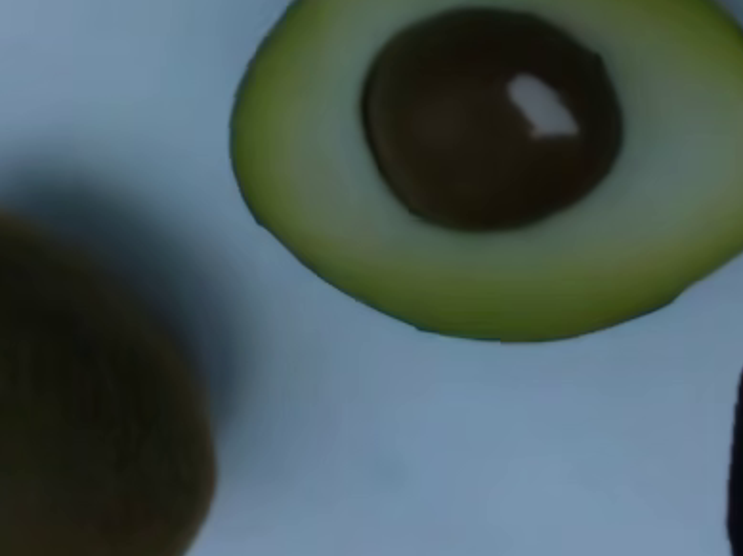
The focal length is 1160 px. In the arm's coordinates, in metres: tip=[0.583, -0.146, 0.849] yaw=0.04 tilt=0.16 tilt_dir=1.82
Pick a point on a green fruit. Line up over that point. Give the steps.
Green fruit: pixel (505, 128)
Going straight down, the gripper lands at: (335, 188)
Error right in the picture: about 0.027 m
Error up in the picture: about 0.012 m
Picture right, in the arm's axes = (cos(yaw), sin(yaw)) = (cos(0.04), sin(0.04)) = (0.999, 0.040)
Picture up, in the arm's axes = (-sin(yaw), cos(yaw)) = (-0.040, 0.999)
Move = error right * picture right + error up * picture up = 0.027 * (0.999, 0.040) + 0.012 * (-0.040, 0.999) = (0.026, 0.013) m
New position = tip + move = (0.583, -0.146) + (0.026, 0.013) = (0.609, -0.133) m
Length of the move = sqrt(0.026^2 + 0.013^2) = 0.029 m
Lined up before moving (within 0.02 m)? 0.029 >= 0.02, so no
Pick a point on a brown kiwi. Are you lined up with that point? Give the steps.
Brown kiwi: pixel (84, 400)
Going straight down, the gripper lands at: (335, 188)
Error right in the picture: about -0.044 m
Error up in the picture: about -0.038 m
Picture right, in the arm's axes = (cos(yaw), sin(yaw)) = (cos(0.04), sin(0.04)) = (0.999, 0.040)
Picture up, in the arm's axes = (-sin(yaw), cos(yaw)) = (-0.040, 0.999)
Move = error right * picture right + error up * picture up = -0.044 * (0.999, 0.040) + (-0.038) * (-0.040, 0.999) = (-0.042, -0.040) m
New position = tip + move = (0.583, -0.146) + (-0.042, -0.040) = (0.541, -0.186) m
Length of the move = sqrt((-0.042)^2 + (-0.040)^2) = 0.058 m
Lined up (within 0.02 m)? 0.058 >= 0.02, so no
